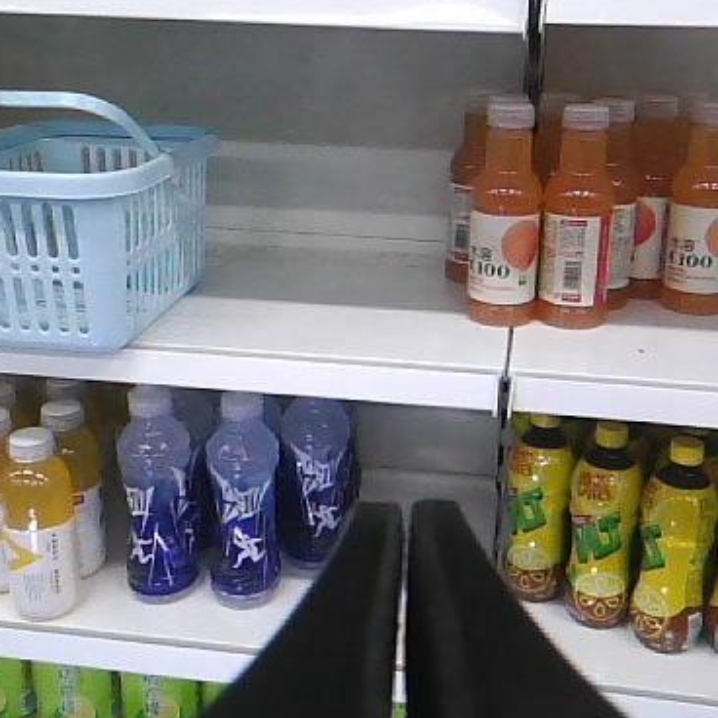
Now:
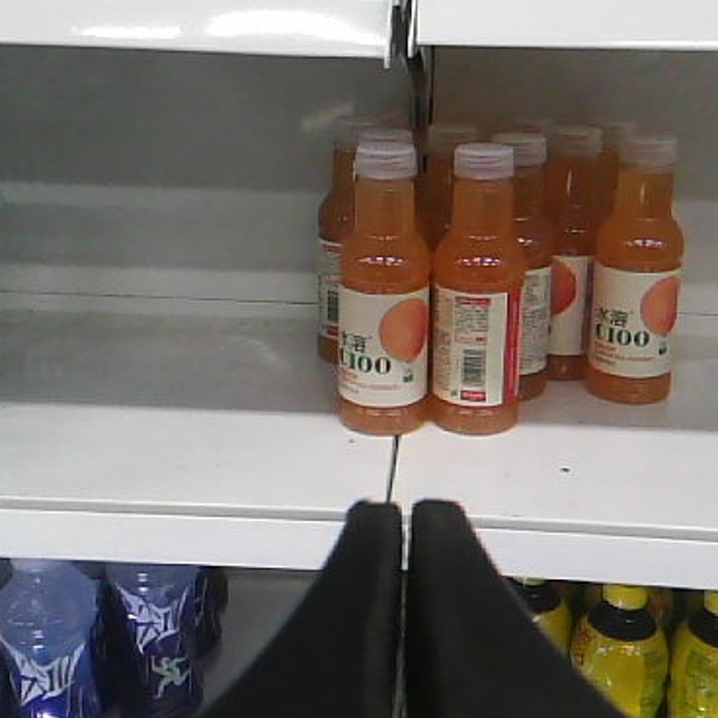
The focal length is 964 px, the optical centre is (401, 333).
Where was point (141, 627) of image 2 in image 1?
[307, 478]
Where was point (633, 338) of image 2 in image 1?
[699, 261]
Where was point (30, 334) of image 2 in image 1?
[223, 257]
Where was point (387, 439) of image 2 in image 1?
[504, 330]
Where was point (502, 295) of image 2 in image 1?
[596, 219]
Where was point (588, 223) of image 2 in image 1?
[665, 171]
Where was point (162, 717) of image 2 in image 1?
[317, 552]
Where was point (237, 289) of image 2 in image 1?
[380, 229]
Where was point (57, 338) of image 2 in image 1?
[244, 260]
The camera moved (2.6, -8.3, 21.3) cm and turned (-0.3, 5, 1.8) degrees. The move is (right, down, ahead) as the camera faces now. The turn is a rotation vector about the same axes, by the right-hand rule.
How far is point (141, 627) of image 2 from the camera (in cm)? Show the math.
Same point in image 1: (307, 478)
Lens distortion: small
Without the rotation = (307, 478) rotated by (0.3, -5, -1.8) degrees = (226, 479)
Parallax in y = 479 - 627 = -148 px
Pixels from centre = 479 - 333 = 146 px
Depth = (focal length * move down - pixels from centre * move ahead) / parallax = (964 * (-8.3) - 146 * 21.3) / (-148) = (-8001.2 - 3109.8) / (-148) = -11111 / (-148) = 75.1 cm
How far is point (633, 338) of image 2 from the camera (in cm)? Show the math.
Same point in image 1: (699, 261)
Lens distortion: small
Without the rotation = (699, 261) rotated by (0.3, -5, -1.8) degrees = (607, 250)
Parallax in y = 250 - 338 = -88 px
Pixels from centre = 250 - 333 = -83 px
Depth = (focal length * move down - pixels from centre * move ahead) / parallax = (964 * (-8.3) - (-83) * 21.3) / (-88) = (-8001.2 - (-1767.9)) / (-88) = -6233.3 / (-88) = 70.8 cm
